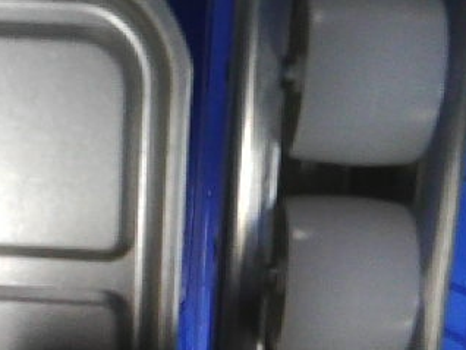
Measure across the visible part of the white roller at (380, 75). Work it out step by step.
True size ≈ 2.5 cm
Edges: (296, 68), (444, 81)
Size in the image = √((444 - 296)² + (81 - 68)²) = 149 px
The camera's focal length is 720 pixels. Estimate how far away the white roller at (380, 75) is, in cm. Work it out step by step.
Depth = focal length × true size / size in the image = 720 × 2.5 / 149 = 12.1 cm
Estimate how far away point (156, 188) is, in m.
0.113
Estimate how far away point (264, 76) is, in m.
0.131
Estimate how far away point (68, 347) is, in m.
0.126
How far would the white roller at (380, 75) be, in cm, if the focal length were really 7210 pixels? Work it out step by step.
Depth = focal length × true size / size in the image = 7210 × 2.5 / 149 = 121.0 cm
